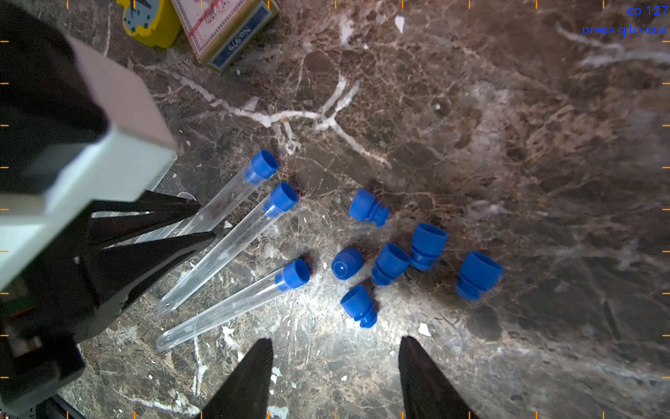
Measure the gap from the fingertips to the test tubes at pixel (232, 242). 10.8 cm away.
